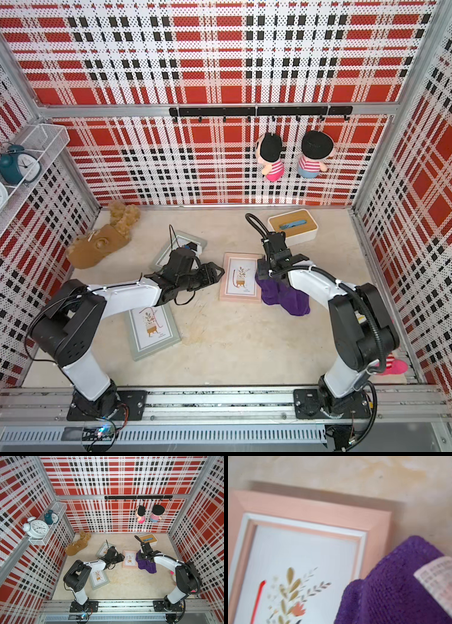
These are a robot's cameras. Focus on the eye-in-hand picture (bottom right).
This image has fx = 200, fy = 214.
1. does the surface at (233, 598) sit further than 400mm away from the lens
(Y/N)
N
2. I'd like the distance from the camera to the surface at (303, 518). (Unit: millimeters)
207mm
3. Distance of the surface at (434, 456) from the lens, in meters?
0.187m
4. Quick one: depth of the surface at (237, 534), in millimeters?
222mm
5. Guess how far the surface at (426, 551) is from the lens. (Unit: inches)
3.3in
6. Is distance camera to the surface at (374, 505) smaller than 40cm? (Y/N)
Y
